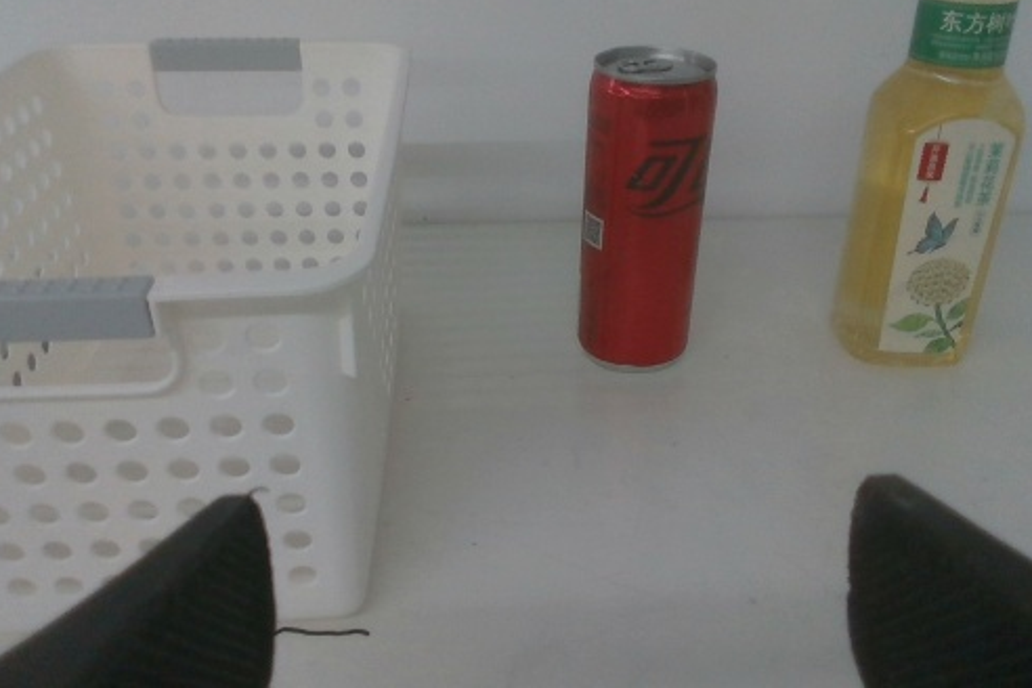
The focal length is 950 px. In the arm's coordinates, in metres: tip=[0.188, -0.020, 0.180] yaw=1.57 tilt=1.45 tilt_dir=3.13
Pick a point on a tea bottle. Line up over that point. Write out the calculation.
Tea bottle: pixel (930, 183)
Going straight down, the gripper lands: below the picture
Offset right in the picture ≈ 0.177 m
Offset up in the picture ≈ 0.302 m
Picture right, in the arm's axes = (cos(yaw), sin(yaw)) = (cos(1.57), sin(1.57)) = (0.001, 1.000)
Picture up, in the arm's axes = (-sin(yaw), cos(yaw)) = (-1.000, 0.001)
Move = offset right × picture right + offset up × picture up = 0.177 × (0.001, 1.000) + 0.302 × (-1.000, 0.001) = (-0.302, 0.177) m
Goal = tip + move = (0.188, -0.020) + (-0.302, 0.177) = (-0.114, 0.157) m
Length of the move = √((-0.302)² + 0.177²) = 0.350 m
Lined up before moving (within 0.02 m)? 0.350 ≥ 0.02, so no
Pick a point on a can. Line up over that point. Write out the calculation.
Can: pixel (647, 206)
Going straight down, the gripper lands: below the picture
Offset right in the picture ≈ 0.052 m
Offset up in the picture ≈ 0.294 m
Picture right, in the arm's axes = (cos(yaw), sin(yaw)) = (cos(1.57), sin(1.57)) = (0.001, 1.000)
Picture up, in the arm's axes = (-sin(yaw), cos(yaw)) = (-1.000, 0.001)
Move = offset right × picture right + offset up × picture up = 0.052 × (0.001, 1.000) + 0.294 × (-1.000, 0.001) = (-0.294, 0.052) m
Goal = tip + move = (0.188, -0.020) + (-0.294, 0.052) = (-0.106, 0.032) m
Length of the move = √((-0.294)² + 0.052²) = 0.299 m
Lined up before moving (within 0.02 m)? 0.299 ≥ 0.02, so no
